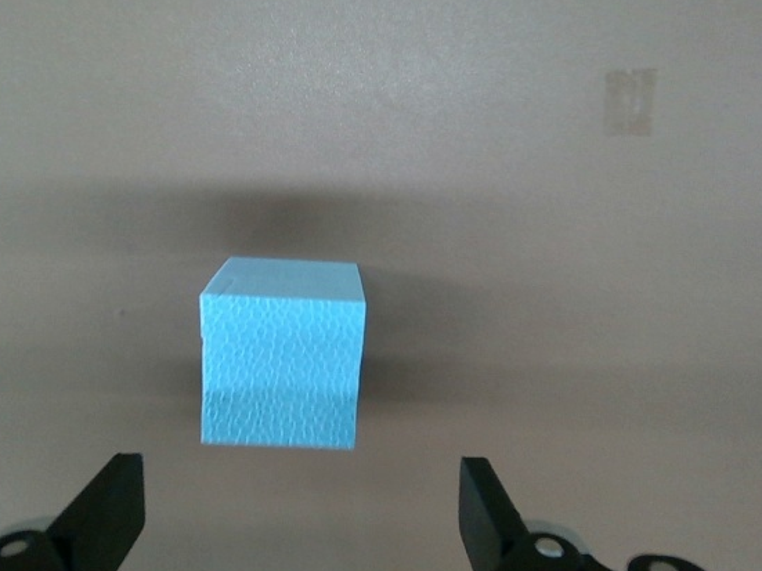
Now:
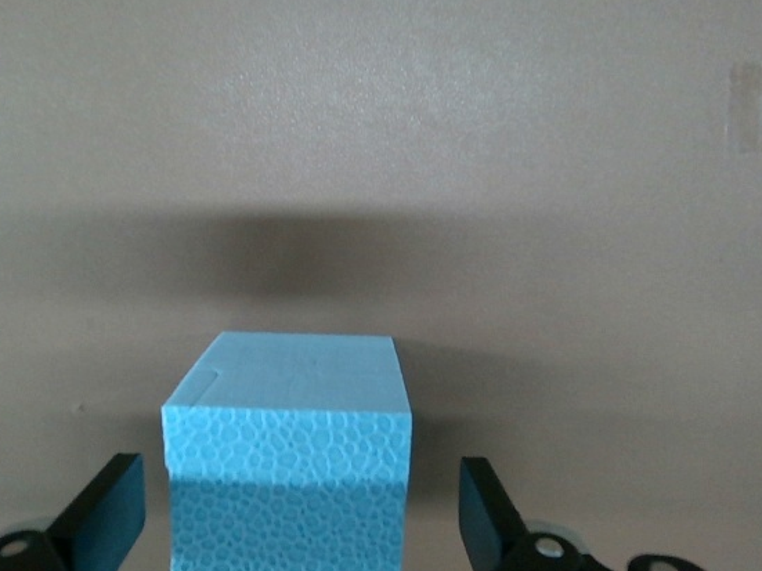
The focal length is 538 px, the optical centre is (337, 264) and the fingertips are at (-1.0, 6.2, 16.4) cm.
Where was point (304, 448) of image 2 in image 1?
[294, 324]
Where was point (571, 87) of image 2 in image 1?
[493, 83]
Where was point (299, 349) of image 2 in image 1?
[289, 267]
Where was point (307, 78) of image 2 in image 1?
[299, 68]
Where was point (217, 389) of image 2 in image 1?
[235, 287]
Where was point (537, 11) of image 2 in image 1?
[469, 25]
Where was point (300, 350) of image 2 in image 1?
[290, 268]
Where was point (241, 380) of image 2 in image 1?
[250, 283]
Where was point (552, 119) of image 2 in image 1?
[478, 105]
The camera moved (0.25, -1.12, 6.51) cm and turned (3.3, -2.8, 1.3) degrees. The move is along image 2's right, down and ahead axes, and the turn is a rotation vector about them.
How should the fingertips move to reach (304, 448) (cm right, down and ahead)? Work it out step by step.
In image 1: (294, 324)
Lens distortion: small
With the camera's turn undone = (294, 324) rotated by (-3.3, 2.8, -1.3) degrees = (322, 356)
Shift in y = 356 - 448 = -92 px
Pixels from centre = 356 - 264 = 92 px
Depth = (focal length × move down - pixels from centre × move ahead) / shift = (538 × (-1.12) - 92 × 6.51) / (-92) = (-602.56 - 598.92) / (-92) = -1201.48 / (-92) = 13.1 cm
Right of the camera = (x - centre x) × depth / focal length = (304 - 337) × 13.1 / 538 = -0.8 cm
Down from the camera = (y - centre y) × depth / focal length = (448 - 264) × 13.1 / 538 = 4.5 cm
From the fingertips = (right, down, depth) - fingertips = (-0.8, 4.5, 13.1) - (-1.0, 6.2, 16.4) = (0.2, -1.7, -3.3) cm
Is that point where the fingertips would close? no
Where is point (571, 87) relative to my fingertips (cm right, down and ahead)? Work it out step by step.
In image 1: (493, 83)
Lens distortion: small
With the camera's turn undone = (493, 83) rotated by (-3.3, 2.8, -1.3) degrees = (515, 111)
Shift in x = 515 - 571 = -56 px
Pixels from centre = 515 - 337 = 178 px
Depth = (focal length × move right - pixels from centre × move ahead) / shift = (538 × 0.25 - 178 × 6.51) / (-56) = (134.5 - 1158.78) / (-56) = -1024.28 / (-56) = 18.3 cm
Right of the camera = (x - centre x) × depth / focal length = (571 - 337) × 18.3 / 538 = 8.0 cm
Down from the camera = (y - centre y) × depth / focal length = (87 - 264) × 18.3 / 538 = -6.0 cm
From the fingertips = (right, down, depth) - fingertips = (8.0, -6.0, 18.3) - (-1.0, 6.2, 16.4) = (9.0, -12.2, 1.9) cm
Is that point where the fingertips would close? no
